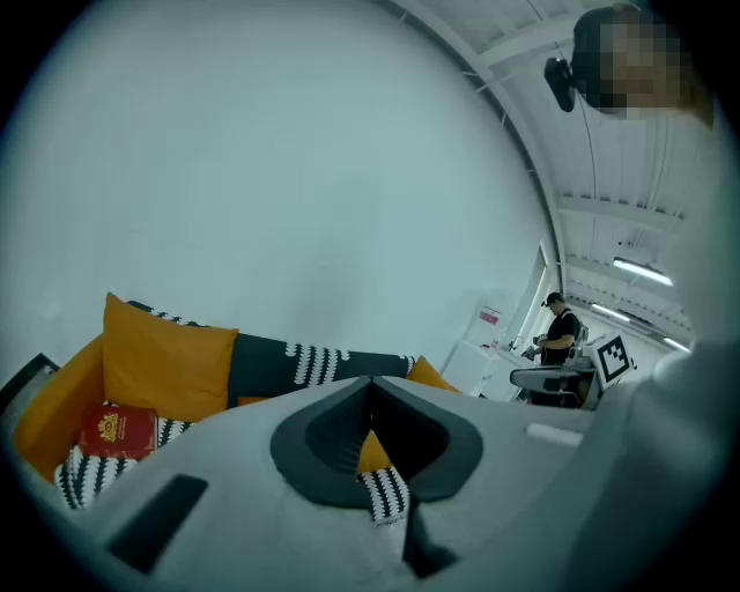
Operator: So how far is the surface at 223,197 from the surface at 417,249? Answer in a sentence.
Robot: They're about 888 mm apart.
Operator: So how far is the surface at 260,332 from the surface at 377,338? Answer in a sentence.
Robot: They're about 580 mm apart.
Operator: So how far is the surface at 520,249 from the surface at 285,295? Answer in a sentence.
Robot: They're about 2104 mm apart.
Operator: Camera distance of the surface at 260,332? Tell me briefly.
Robot: Maybe 651 mm.
Operator: Let me know the depth of the surface at 285,295. Tell me briefly.
Robot: Depth: 665 mm.
Operator: Quick one: the surface at 223,197 nearer the lens than the surface at 417,249? Answer yes or no.
Robot: yes
Operator: I'm trying to figure out how much farther back the surface at 520,249 is than the surface at 377,338. Any idea? Answer in a sentence.
Robot: It's 509 mm farther away.
